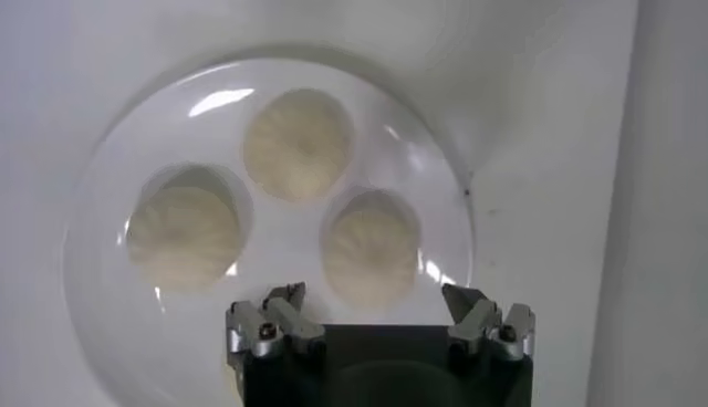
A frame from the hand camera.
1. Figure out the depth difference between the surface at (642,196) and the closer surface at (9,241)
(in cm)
Roughly 6.7 centimetres
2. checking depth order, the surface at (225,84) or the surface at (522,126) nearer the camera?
The surface at (225,84)
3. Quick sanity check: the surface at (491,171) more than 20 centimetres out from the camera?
Yep
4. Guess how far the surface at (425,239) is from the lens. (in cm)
Roughly 31.4 centimetres
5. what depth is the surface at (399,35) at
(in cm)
Roughly 31.7 centimetres
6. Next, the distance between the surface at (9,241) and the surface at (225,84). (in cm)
Roughly 20.1 centimetres
